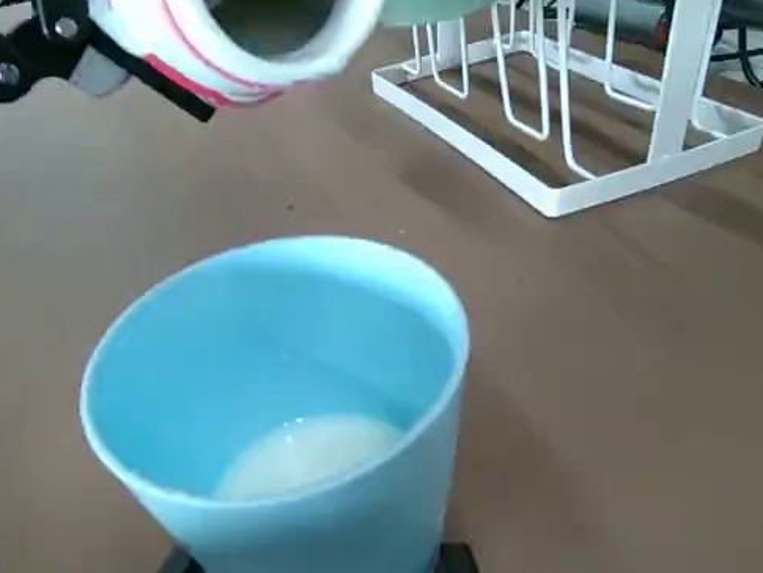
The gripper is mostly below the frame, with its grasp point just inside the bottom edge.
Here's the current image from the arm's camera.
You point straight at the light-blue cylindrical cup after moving 1 cm left and 3 cm up.
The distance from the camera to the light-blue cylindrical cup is 18 cm.
